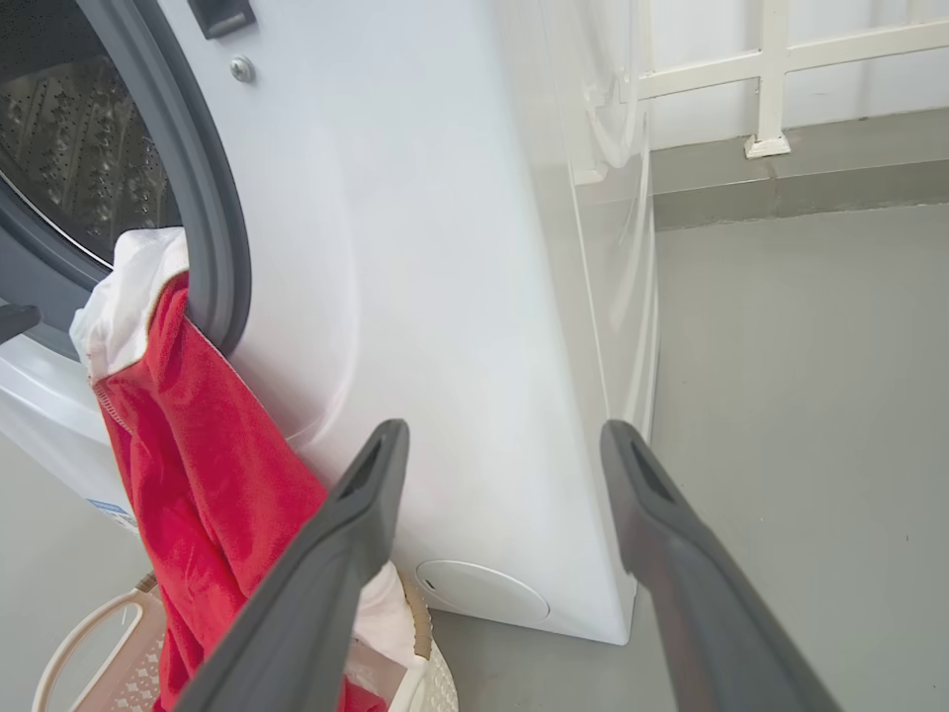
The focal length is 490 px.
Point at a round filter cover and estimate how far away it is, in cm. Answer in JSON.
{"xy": [479, 592], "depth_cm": 38.5}
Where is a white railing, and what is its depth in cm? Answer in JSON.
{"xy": [766, 79], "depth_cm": 83.9}
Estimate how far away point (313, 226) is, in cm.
20.9
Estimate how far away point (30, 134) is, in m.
0.47
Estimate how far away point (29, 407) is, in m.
0.40
